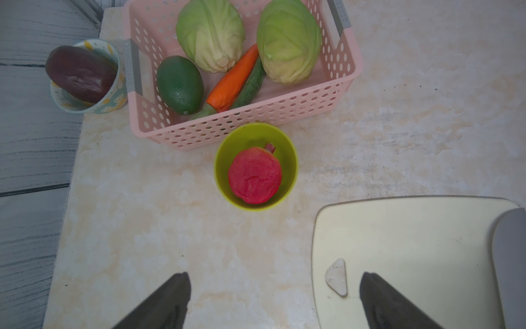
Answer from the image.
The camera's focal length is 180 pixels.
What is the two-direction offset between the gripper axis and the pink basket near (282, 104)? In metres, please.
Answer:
0.019m right; 0.053m up
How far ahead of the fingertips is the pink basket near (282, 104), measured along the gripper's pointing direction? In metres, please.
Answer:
0.186m
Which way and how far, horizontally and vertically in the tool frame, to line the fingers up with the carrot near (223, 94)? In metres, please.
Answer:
0.067m left; 0.060m up
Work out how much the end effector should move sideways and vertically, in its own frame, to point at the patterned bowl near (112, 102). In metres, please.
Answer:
0.248m left; 0.048m up
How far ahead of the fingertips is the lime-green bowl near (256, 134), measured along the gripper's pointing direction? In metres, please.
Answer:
0.192m
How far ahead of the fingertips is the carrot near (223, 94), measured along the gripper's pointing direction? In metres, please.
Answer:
0.238m
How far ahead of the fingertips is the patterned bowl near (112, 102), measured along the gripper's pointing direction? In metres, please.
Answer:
0.246m
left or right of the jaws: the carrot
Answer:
Left
